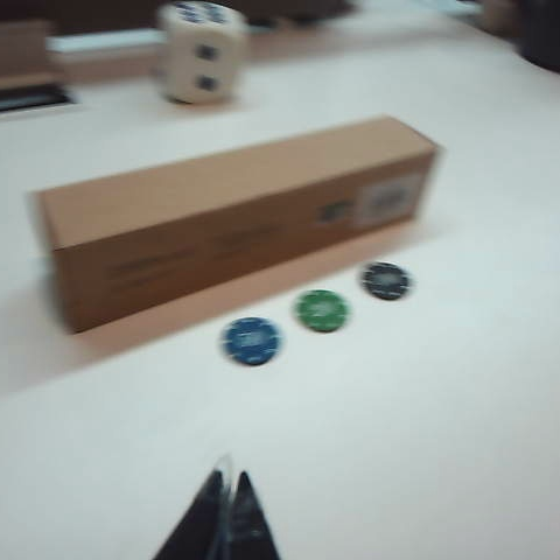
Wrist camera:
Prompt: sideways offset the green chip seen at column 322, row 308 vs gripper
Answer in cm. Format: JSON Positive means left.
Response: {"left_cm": -3.7}

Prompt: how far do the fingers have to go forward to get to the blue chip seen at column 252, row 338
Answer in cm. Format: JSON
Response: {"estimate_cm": 21.6}

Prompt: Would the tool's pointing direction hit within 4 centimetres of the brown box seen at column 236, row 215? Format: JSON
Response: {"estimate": false}

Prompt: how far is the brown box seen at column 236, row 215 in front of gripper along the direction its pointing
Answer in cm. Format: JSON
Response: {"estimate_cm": 25.8}

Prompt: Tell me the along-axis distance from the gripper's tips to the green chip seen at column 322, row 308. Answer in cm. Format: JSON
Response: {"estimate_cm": 24.9}

